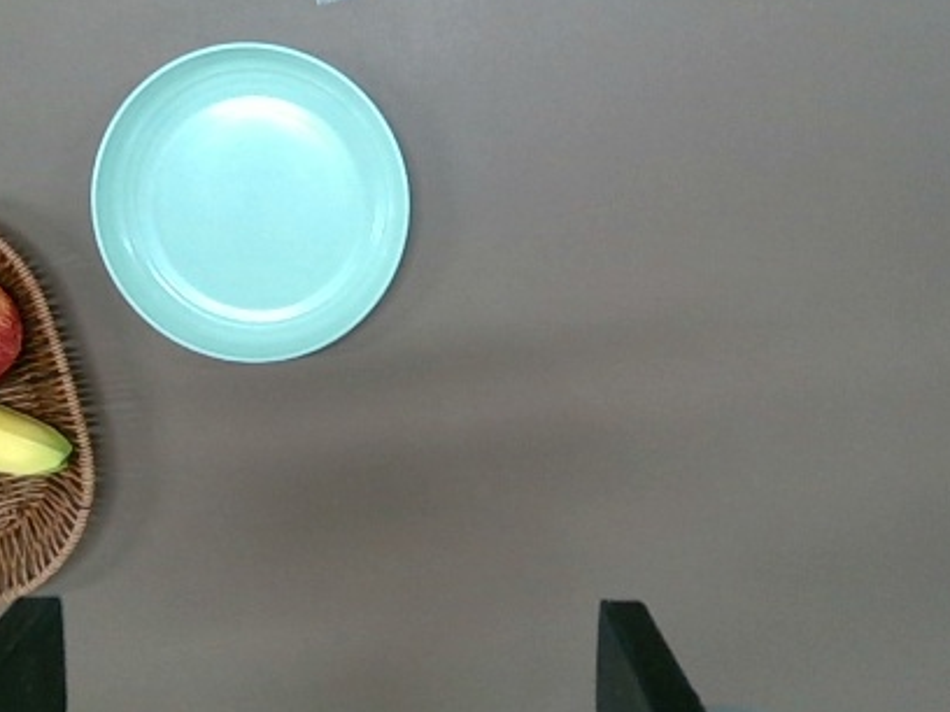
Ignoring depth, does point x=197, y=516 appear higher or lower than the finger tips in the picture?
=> Higher.
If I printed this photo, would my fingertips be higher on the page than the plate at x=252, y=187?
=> No.
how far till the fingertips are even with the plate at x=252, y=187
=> 419mm.
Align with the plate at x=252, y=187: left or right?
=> Left.
